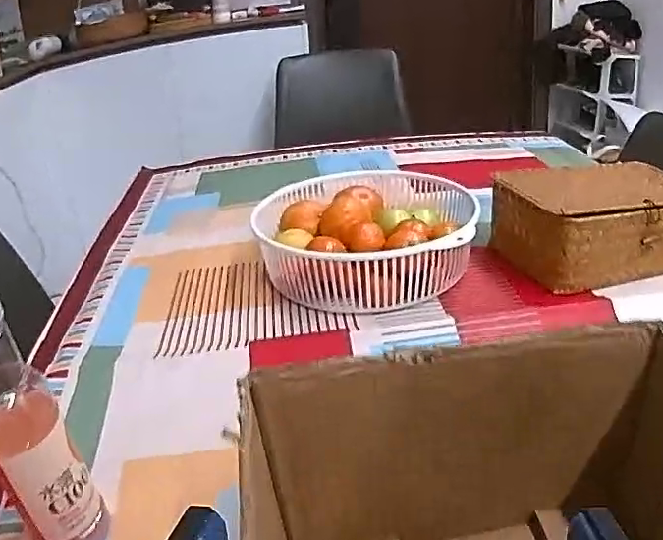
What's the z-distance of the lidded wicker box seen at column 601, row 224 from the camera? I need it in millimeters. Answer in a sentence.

The camera sees the lidded wicker box seen at column 601, row 224 at a depth of 592 mm.

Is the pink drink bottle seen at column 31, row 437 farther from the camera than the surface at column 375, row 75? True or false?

false

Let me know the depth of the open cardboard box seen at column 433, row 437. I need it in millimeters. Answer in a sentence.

Relative to the camera, the open cardboard box seen at column 433, row 437 sits at a depth of 312 mm.

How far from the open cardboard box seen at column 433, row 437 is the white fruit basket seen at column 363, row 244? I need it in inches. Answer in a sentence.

The distance of the white fruit basket seen at column 363, row 244 from the open cardboard box seen at column 433, row 437 is about 12.6 in.

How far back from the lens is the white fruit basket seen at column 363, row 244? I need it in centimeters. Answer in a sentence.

The range from the camera to the white fruit basket seen at column 363, row 244 is 60.9 cm.

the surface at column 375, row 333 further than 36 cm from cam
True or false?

true

